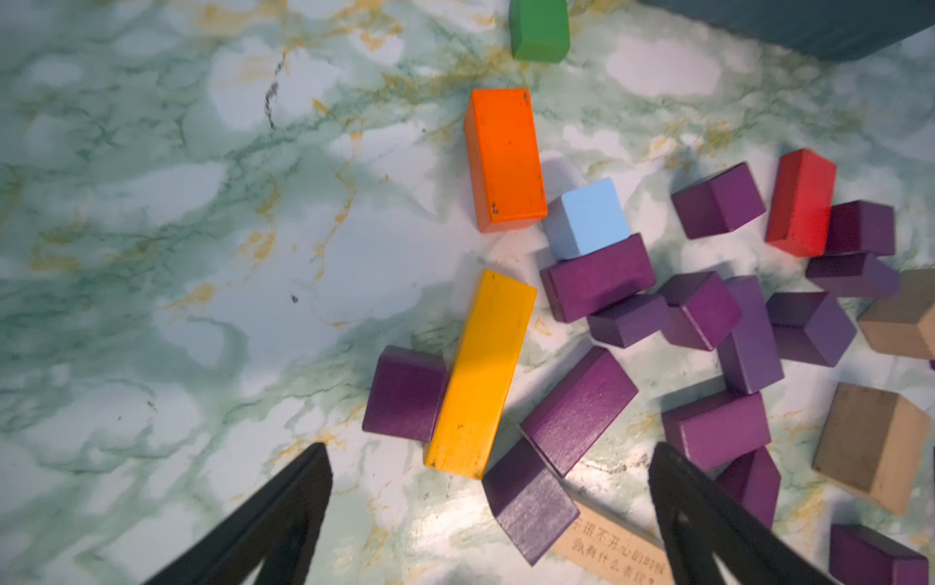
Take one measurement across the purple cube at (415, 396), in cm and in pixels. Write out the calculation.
Actual size ≈ 3.0 cm
Edge pixels: (371, 386), (442, 403)
Size in pixels = sqrt((442 - 371)^2 + (403 - 386)^2) = 73 px
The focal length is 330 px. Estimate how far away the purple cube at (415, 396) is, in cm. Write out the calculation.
Depth = focal length * actual size / size in pixels = 330 * 3.0 / 73 = 13.6 cm
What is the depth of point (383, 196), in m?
0.169
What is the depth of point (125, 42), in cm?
14.8
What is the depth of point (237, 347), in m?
0.150
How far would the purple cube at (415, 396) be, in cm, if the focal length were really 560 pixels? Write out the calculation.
Depth = focal length * actual size / size in pixels = 560 * 3.0 / 73 = 23.0 cm
